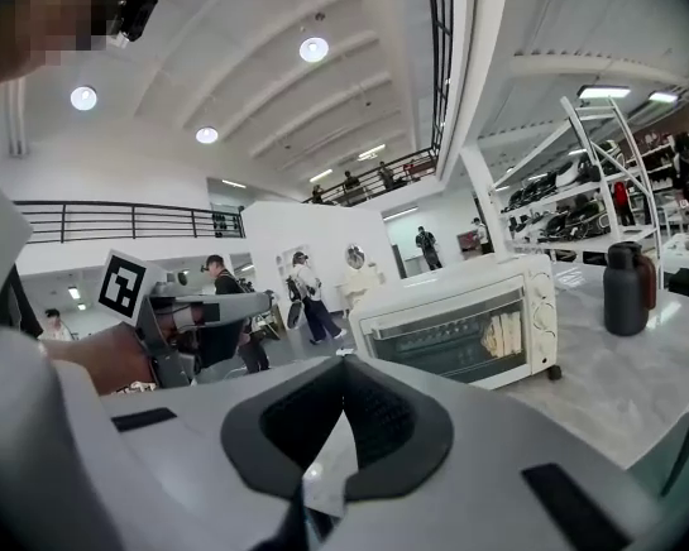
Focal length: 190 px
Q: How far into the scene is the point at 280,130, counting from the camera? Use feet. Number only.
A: 16
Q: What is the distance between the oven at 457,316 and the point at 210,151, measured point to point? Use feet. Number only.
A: 23
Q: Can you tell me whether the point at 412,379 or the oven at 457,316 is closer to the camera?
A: point at 412,379
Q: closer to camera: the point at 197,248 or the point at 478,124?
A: point at 478,124
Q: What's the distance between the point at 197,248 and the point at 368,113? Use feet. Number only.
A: 20
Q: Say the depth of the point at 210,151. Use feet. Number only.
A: 14
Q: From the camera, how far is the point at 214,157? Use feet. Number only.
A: 15
